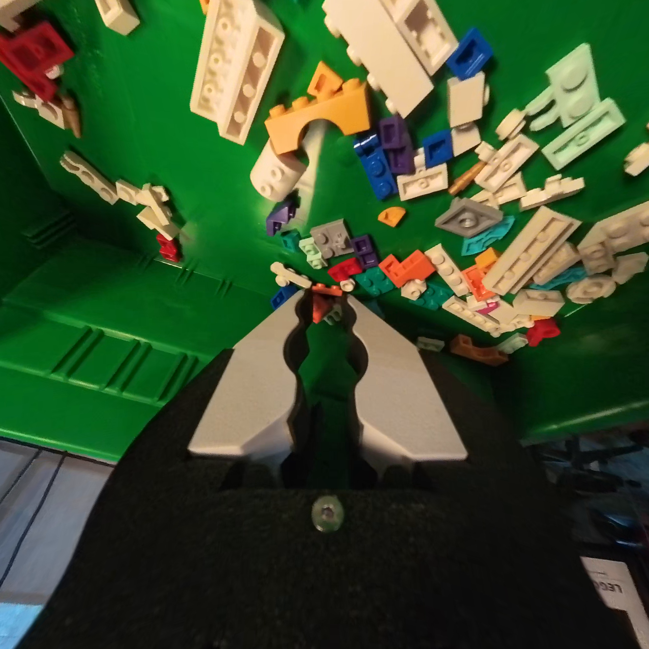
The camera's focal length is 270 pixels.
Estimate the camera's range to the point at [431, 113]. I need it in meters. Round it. Looks like 0.08 meters.
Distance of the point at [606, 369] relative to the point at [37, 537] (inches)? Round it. Somewhere around 105 inches.
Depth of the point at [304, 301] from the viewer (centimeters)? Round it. Roughly 12 centimeters from the viewpoint.
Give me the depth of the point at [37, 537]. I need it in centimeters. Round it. Estimated at 161 centimeters.
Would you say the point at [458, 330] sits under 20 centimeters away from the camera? yes
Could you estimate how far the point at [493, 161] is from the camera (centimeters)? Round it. Roughly 9 centimeters from the viewpoint.
